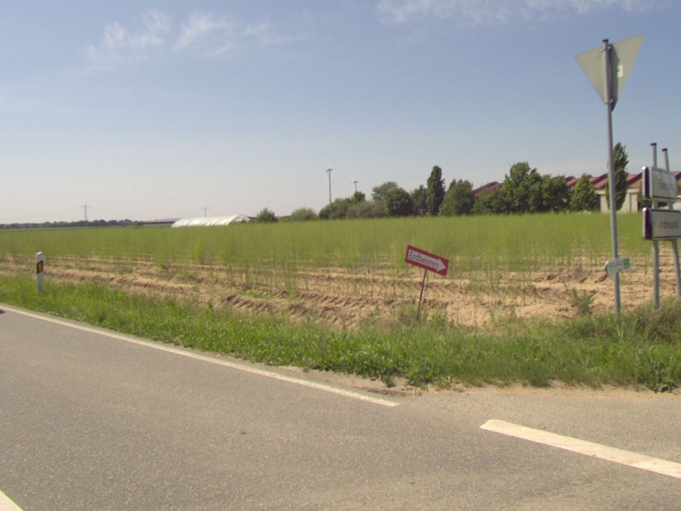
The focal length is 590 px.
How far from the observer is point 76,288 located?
665 inches

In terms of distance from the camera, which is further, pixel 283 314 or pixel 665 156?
pixel 283 314

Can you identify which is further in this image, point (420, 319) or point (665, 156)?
point (420, 319)

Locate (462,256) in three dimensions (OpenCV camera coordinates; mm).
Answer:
(2889, 24, 13795)

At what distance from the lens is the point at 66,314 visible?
11.2 m

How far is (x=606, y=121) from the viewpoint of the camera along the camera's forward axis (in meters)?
6.40

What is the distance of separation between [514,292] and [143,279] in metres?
13.4

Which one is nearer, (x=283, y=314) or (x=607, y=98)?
(x=607, y=98)

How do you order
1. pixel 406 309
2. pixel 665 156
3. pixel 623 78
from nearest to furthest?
pixel 623 78
pixel 665 156
pixel 406 309

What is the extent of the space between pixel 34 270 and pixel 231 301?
4605 millimetres

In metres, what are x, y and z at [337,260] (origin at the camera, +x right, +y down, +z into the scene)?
(-0.05, 0.17, 19.93)

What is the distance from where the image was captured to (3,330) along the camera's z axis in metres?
9.82

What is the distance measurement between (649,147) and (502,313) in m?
4.52

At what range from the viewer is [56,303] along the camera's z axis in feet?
42.0

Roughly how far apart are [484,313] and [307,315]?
3.32 meters

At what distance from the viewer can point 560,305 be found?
9991 mm

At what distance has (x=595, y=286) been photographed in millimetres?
13135

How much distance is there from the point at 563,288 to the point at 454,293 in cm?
256

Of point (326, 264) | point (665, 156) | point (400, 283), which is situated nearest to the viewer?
point (665, 156)

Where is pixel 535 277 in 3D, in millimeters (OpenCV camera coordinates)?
(4783, 512, 14279)

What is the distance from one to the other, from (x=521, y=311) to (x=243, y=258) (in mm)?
12561

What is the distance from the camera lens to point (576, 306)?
9.86 metres

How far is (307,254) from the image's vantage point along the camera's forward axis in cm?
1805
